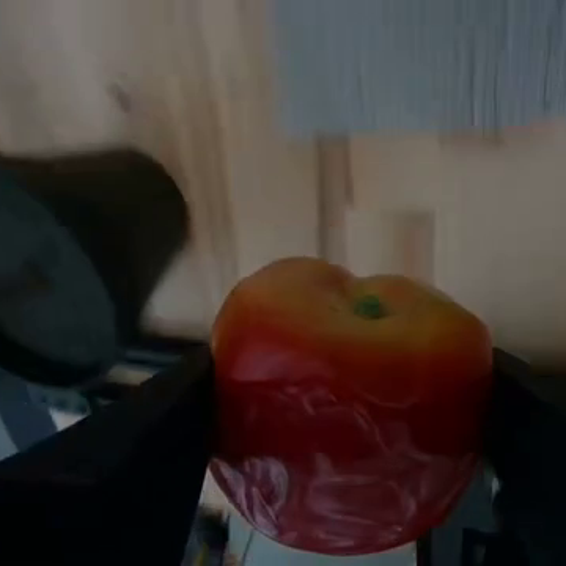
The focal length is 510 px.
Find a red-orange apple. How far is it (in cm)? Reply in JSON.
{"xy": [349, 392], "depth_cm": 8.2}
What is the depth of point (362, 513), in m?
0.088
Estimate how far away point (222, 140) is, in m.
0.261
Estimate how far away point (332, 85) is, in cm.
23.1
